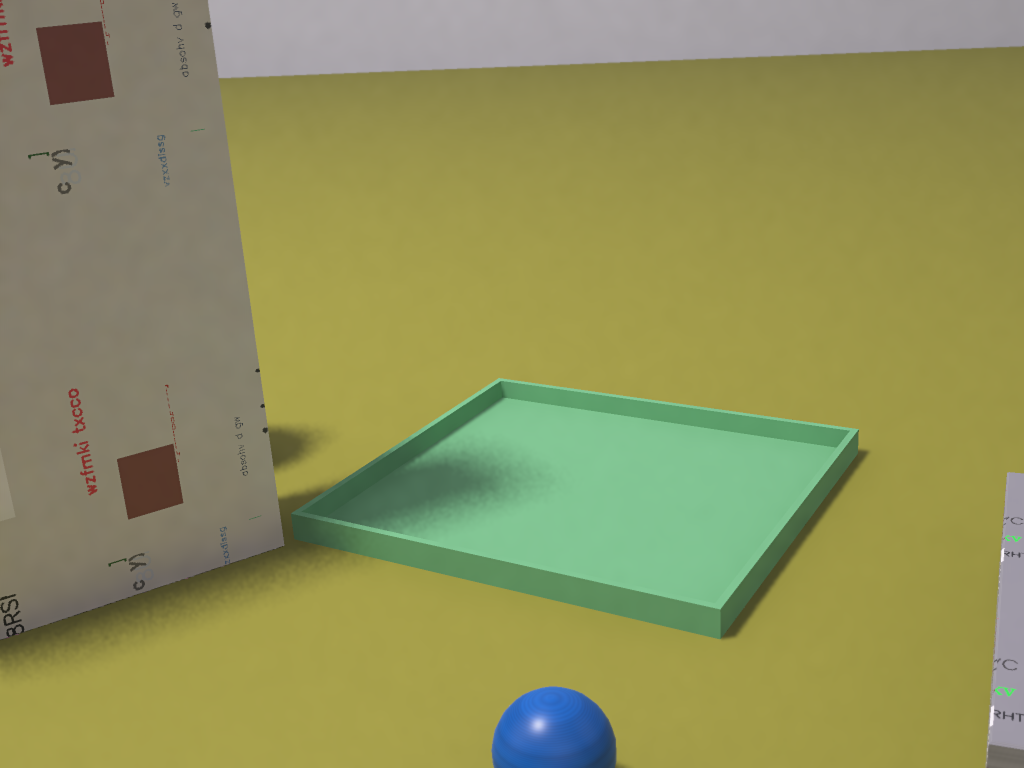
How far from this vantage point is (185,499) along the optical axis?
0.556 meters

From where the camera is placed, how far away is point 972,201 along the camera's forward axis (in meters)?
1.140

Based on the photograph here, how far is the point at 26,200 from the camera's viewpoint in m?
0.487

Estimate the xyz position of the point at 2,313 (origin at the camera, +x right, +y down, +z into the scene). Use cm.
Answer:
(-19.8, -2.7, 49.3)

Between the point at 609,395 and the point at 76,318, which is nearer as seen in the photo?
the point at 76,318

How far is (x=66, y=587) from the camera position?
1.761 feet

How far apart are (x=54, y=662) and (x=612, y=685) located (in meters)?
0.225

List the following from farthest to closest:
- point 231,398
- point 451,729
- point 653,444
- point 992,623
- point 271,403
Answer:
1. point 271,403
2. point 653,444
3. point 231,398
4. point 992,623
5. point 451,729

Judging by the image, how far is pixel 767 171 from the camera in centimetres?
131.8

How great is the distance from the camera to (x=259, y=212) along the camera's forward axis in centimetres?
128.5

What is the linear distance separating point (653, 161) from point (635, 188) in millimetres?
140

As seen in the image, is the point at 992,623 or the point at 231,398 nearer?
the point at 992,623

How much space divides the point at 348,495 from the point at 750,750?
26.3 centimetres

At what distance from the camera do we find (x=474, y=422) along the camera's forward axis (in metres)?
0.712

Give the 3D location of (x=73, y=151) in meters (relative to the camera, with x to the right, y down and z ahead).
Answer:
(-0.170, -0.090, 0.492)

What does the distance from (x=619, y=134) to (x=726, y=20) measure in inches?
30.38

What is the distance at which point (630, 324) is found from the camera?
2.853ft

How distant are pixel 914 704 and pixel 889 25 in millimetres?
1954

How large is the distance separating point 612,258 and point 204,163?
55.3 cm

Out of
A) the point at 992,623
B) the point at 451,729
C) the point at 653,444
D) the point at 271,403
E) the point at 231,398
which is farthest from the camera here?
the point at 271,403

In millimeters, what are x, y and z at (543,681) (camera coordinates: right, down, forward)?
(12, 112, 475)

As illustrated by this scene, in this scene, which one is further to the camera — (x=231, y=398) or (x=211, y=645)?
(x=231, y=398)

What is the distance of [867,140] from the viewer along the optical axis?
4.739ft
